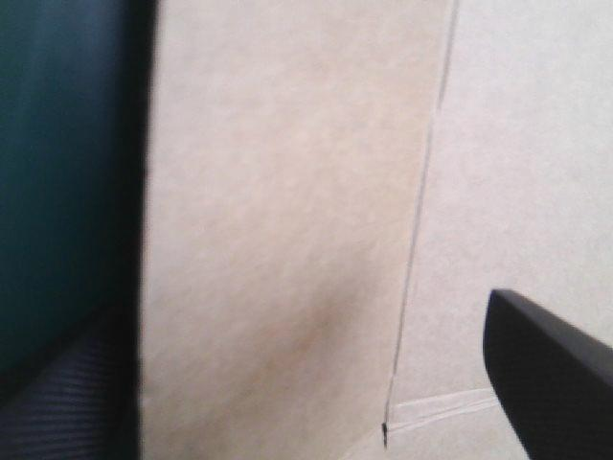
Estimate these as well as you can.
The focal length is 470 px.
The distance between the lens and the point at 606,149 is 21 cm.
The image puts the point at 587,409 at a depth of 8 cm.
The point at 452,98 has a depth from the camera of 17 cm.
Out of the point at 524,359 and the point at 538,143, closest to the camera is the point at 524,359.
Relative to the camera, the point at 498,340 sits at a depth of 11 cm.
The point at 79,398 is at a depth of 9 cm.
